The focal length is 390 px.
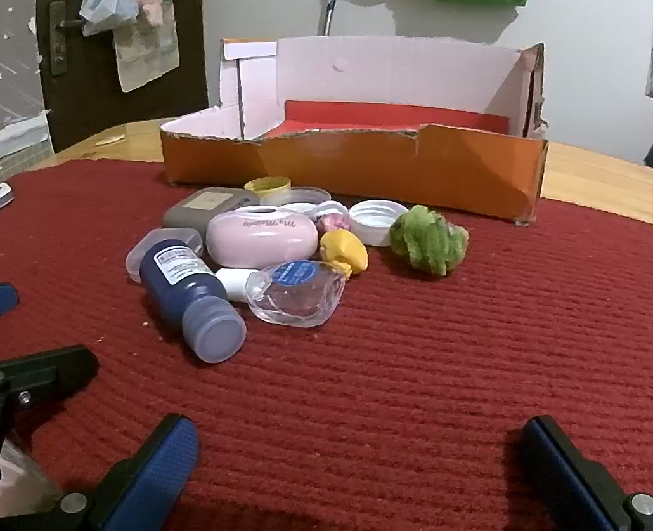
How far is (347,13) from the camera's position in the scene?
4.018 ft

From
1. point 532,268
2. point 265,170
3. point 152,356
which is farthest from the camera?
point 265,170

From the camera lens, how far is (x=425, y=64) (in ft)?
1.218

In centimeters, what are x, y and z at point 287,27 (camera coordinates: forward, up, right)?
(133.9, 94.2, -16.8)

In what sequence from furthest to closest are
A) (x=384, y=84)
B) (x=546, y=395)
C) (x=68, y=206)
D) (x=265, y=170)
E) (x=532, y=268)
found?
1. (x=384, y=84)
2. (x=68, y=206)
3. (x=265, y=170)
4. (x=532, y=268)
5. (x=546, y=395)

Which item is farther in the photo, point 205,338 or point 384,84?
point 384,84

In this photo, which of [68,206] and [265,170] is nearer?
[265,170]

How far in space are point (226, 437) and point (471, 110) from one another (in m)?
0.388

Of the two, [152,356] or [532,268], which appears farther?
[532,268]

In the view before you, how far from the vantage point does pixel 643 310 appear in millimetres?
146

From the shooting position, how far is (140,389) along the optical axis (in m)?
0.125

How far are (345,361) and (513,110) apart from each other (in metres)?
0.348

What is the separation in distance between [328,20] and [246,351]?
140.1cm

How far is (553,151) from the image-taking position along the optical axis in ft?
1.317

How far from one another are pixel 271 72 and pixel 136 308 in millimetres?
350

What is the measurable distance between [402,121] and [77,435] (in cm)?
40.6

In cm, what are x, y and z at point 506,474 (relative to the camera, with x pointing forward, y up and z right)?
(9.1, -5.9, 5.1)

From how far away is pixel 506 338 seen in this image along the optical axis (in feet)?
0.452

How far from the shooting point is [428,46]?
0.361m

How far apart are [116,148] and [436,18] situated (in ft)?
3.738

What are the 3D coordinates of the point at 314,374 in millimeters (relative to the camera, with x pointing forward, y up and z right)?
(129, -37, -4)

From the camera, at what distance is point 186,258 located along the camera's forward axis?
0.149 m

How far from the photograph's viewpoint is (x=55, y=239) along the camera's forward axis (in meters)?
0.242
